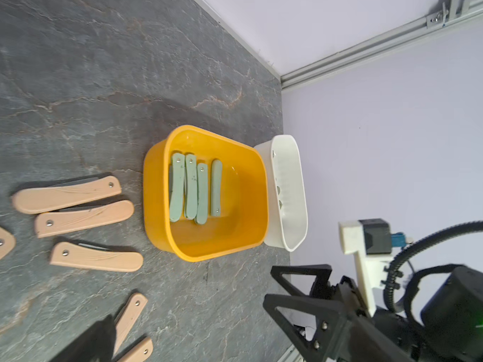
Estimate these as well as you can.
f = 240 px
1. How far must I translate sideways so my jaws align with the long peach knife located at column 40, row 199 in inches?
6.8 inches to the left
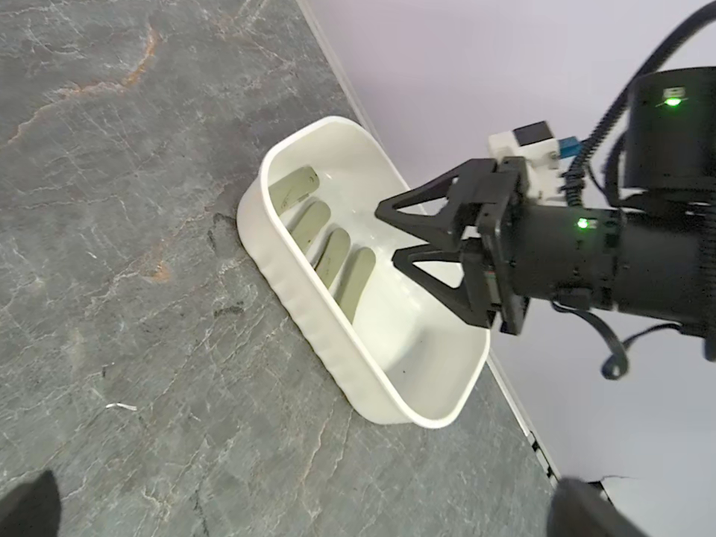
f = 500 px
2. How far must I translate sideways so my jaws align with the frosted white plastic tub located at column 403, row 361 in inches?
4.3 inches to the right
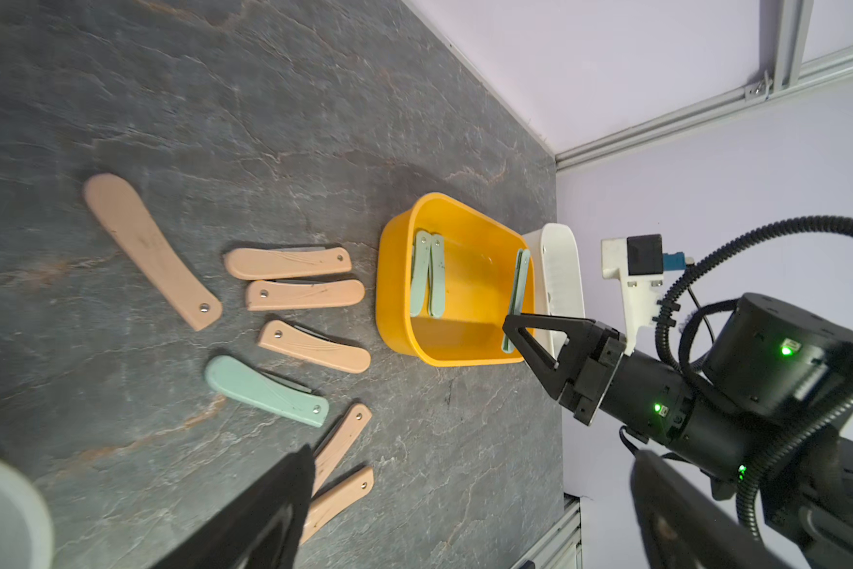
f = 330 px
3. How far must I translate sideways so my jaws align with the long peach knife located at column 114, row 200 in inches?
8.1 inches to the left
